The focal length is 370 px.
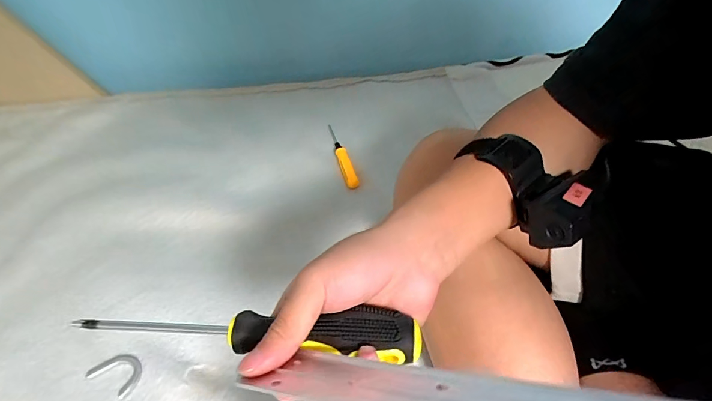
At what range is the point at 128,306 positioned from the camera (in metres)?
0.39

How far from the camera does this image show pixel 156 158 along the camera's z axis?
531 millimetres

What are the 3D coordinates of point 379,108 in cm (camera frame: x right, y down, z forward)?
(3.8, -14.9, 60.1)

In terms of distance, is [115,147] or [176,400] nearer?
[176,400]

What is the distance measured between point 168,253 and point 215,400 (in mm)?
183

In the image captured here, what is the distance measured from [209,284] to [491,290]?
0.956 ft

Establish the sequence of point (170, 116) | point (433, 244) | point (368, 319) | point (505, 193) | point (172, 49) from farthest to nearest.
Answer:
point (170, 116) → point (172, 49) → point (505, 193) → point (433, 244) → point (368, 319)

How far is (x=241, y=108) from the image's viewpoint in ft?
1.92

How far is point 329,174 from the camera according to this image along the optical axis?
1.682ft

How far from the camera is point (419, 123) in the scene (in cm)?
60.7

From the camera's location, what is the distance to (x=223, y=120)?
1.883ft

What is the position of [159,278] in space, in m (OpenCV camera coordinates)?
(-0.217, 0.087, 0.411)

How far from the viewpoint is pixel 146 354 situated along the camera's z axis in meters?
0.35

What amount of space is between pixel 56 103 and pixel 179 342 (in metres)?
0.47

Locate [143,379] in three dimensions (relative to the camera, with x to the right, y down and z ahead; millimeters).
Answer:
(-193, 162, 337)

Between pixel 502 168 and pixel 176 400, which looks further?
pixel 176 400

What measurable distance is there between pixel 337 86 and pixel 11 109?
50.3cm

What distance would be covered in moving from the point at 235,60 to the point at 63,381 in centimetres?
42.6

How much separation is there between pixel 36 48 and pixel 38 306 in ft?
1.24

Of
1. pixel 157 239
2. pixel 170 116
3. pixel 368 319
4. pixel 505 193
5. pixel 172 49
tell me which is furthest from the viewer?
pixel 170 116

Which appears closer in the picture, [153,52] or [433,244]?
[433,244]

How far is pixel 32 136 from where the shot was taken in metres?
0.56

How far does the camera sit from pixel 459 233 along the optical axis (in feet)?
0.80
